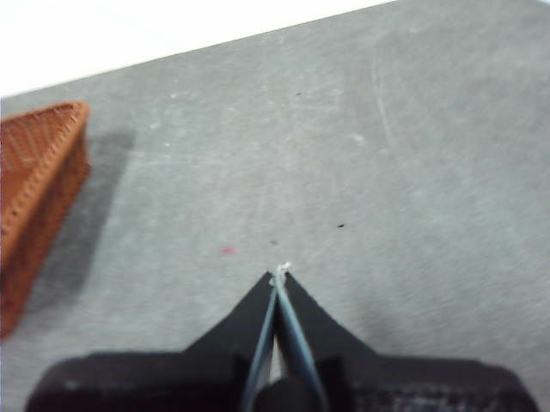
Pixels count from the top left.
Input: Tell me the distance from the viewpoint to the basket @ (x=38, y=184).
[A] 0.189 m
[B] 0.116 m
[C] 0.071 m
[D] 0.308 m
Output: [D]
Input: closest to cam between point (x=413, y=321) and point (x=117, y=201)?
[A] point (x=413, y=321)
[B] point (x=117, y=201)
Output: [A]
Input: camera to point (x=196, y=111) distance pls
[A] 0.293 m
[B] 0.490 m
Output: [B]
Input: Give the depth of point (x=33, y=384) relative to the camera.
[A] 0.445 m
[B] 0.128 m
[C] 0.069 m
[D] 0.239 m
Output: [D]
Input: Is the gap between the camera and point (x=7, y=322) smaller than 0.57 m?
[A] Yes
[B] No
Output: [A]
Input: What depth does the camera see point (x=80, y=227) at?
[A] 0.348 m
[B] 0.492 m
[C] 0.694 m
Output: [A]
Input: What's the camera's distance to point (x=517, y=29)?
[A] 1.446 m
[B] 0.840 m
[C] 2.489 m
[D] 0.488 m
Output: [D]
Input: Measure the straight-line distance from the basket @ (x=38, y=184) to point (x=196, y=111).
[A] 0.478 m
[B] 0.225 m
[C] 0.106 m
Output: [B]
